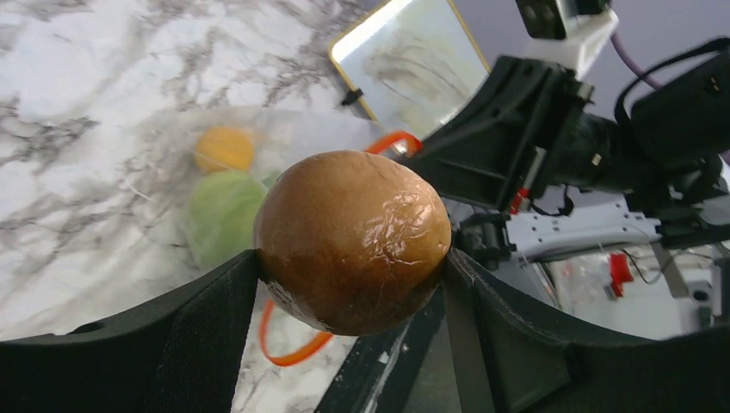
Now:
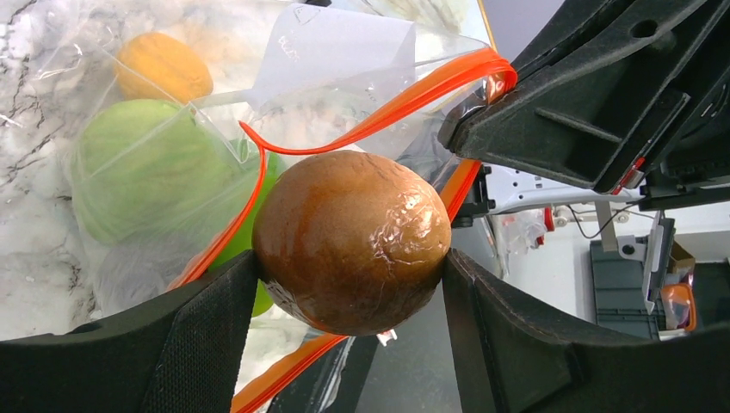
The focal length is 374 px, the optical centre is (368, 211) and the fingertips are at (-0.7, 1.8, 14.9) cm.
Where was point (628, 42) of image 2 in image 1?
[485, 120]
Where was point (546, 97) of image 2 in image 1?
[442, 153]
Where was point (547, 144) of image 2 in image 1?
[458, 182]
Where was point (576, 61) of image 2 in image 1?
[456, 132]
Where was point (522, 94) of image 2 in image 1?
[424, 152]
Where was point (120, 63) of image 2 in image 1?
[197, 153]
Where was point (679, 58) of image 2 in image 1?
[526, 127]
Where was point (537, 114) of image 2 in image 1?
[441, 163]
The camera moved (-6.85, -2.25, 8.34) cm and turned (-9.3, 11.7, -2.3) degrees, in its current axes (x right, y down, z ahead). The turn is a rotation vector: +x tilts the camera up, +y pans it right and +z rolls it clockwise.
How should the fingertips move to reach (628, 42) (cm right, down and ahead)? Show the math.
In image 1: (485, 120)
Lens distortion: small
Without the rotation = (485, 120) rotated by (9.3, -11.7, 2.3) degrees = (414, 61)
Disparity in x = 414 - 628 = -214 px
Pixels from centre = 414 - 368 = 46 px
Depth = (focal length × move right - pixels from centre × move ahead) / disparity = (374 × (-6.85) - 46 × 8.34) / (-214) = (-2561.9 - 383.64) / (-214) = -2945.54 / (-214) = 13.8 cm
Right of the camera ≈ 9.8 cm
Down from the camera ≈ -6.3 cm
Offset = (right, down, depth) - fingertips = (9.8, -6.3, 13.8) - (-0.7, 1.8, 14.9) = (10.5, -8.1, -1.1) cm
If I closed now, would that point be between the fingertips? no
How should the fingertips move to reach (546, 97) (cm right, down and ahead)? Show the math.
In image 1: (442, 153)
Lens distortion: small
Without the rotation = (442, 153) rotated by (9.3, -11.7, 2.3) degrees = (369, 92)
Disparity in x = 369 - 546 = -177 px
Pixels from centre = 369 - 368 = 1 px
Depth = (focal length × move right - pixels from centre × move ahead) / disparity = (374 × (-6.85) - 1 × 8.34) / (-177) = (-2561.9 - 8.34) / (-177) = -2570.24 / (-177) = 14.5 cm
Right of the camera = (x - centre x) × depth / focal length = (546 - 368) × 14.5 / 374 = 6.9 cm
Down from the camera = (y - centre y) × depth / focal length = (97 - 211) × 14.5 / 374 = -4.4 cm
Offset = (right, down, depth) - fingertips = (6.9, -4.4, 14.5) - (-0.7, 1.8, 14.9) = (7.6, -6.2, -0.4) cm
If I closed now, would that point be between the fingertips? no
